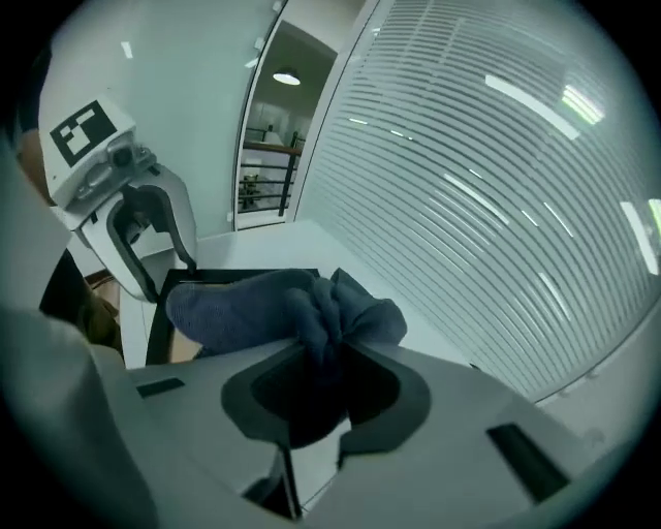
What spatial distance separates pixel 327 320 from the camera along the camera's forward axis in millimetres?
102

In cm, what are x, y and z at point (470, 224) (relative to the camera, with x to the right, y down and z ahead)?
(28.7, -7.3, 25.2)

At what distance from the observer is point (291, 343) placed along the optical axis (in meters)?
0.087

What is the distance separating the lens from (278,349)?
77 mm

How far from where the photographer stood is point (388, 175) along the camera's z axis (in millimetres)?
342

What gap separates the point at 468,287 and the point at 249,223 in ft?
6.460

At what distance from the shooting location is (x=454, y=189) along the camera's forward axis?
0.255 meters

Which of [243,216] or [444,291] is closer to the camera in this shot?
[444,291]

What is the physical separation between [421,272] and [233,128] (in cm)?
138.0

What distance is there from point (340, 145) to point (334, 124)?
0.244ft

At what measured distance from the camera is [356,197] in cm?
41.8

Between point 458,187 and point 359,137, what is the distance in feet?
0.907

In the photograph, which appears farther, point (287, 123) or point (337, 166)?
point (287, 123)

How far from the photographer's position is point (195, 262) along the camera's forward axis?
0.112 metres

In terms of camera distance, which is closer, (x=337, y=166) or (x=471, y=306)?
(x=471, y=306)

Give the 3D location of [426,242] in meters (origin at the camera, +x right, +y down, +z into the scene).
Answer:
(0.222, -0.042, 0.328)

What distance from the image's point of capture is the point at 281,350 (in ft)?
0.249

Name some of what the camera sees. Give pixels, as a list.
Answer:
- bunched dark cloth (257, 310)
